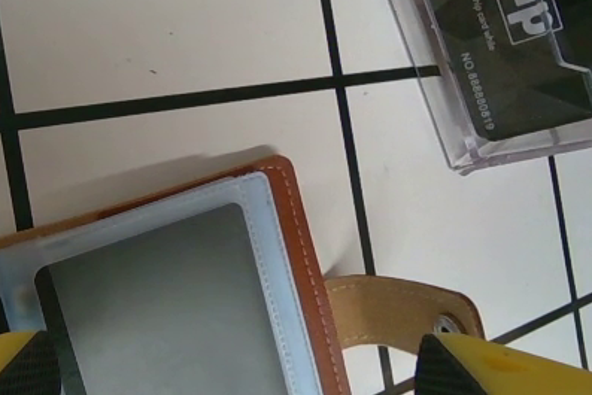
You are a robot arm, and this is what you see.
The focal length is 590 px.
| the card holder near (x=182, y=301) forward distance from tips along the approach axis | 4.2 cm |
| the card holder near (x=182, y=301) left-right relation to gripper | left |
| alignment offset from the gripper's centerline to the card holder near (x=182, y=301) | 1.3 cm to the left; 2.5 cm down |
